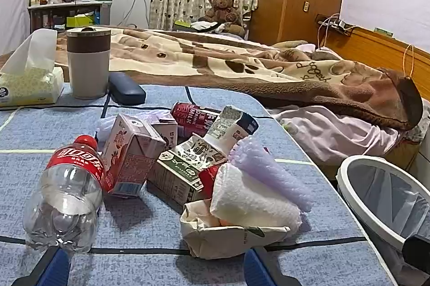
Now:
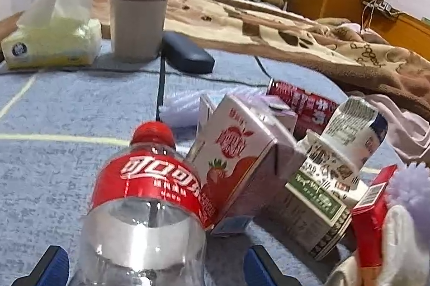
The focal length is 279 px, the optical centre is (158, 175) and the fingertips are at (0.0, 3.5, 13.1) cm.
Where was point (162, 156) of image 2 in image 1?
[79, 148]
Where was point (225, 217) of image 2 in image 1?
[117, 182]
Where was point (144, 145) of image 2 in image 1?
[73, 145]
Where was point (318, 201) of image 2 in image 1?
[185, 172]
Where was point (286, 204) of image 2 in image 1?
[164, 177]
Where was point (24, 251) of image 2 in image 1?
[8, 209]
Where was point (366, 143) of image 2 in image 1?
[233, 135]
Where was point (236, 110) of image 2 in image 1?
[121, 121]
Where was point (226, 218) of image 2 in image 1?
[118, 183]
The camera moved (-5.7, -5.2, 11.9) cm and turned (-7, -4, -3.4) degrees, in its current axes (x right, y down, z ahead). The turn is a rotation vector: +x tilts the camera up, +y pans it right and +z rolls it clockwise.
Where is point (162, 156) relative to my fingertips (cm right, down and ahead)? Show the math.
In image 1: (79, 148)
Lens distortion: too large to triangulate
Depth by eye ≈ 13.8 cm
Right of the camera = (x − centre x) × depth / focal length = (162 − 158) × 13.8 / 279 = 0.2 cm
Down from the camera = (y − centre y) × depth / focal length = (156 − 175) × 13.8 / 279 = -0.9 cm
Offset = (right, down, depth) − fingertips = (0.2, -0.9, 13.8) − (0.0, 3.5, 13.1) = (0.2, -4.4, 0.7) cm
Between the fingers? no
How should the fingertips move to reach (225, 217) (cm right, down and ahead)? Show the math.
In image 1: (117, 182)
Lens distortion: small
With the camera's turn undone = (117, 182) rotated by (7, 4, 3.4) degrees = (137, 146)
Shift in x = 137 − 225 = -88 px
Pixels from centre = 137 − 158 = -21 px
Depth = (focal length × move right − pixels from centre × move ahead) / shift = (279 × (-5.7) − (-21) × 11.9) / (-88) = (-1590.3 − (-249.9)) / (-88) = -1340.4 / (-88) = 15.2 cm
Right of the camera ≈ 3.8 cm
Down from the camera ≈ 2.3 cm
Offset = (right, down, depth) − fingertips = (3.8, 2.3, 15.2) − (0.0, 3.5, 13.1) = (3.8, -1.2, 2.1) cm
Between the fingers? no
